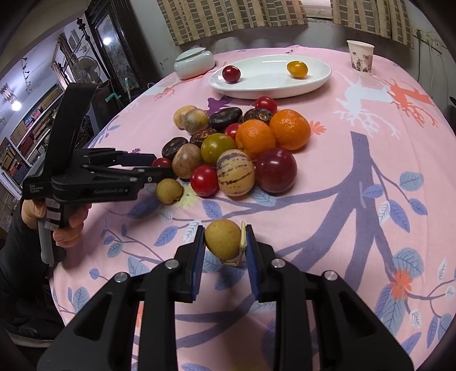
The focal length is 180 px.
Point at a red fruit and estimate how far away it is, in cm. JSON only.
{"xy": [276, 168], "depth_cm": 13.9}
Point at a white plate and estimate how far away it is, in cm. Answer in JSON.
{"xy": [265, 75], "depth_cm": 32.9}
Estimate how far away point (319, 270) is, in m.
0.109
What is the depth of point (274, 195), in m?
0.160
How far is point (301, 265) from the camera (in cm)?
11.6
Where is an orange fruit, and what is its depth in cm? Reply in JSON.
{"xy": [290, 128], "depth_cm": 16.2}
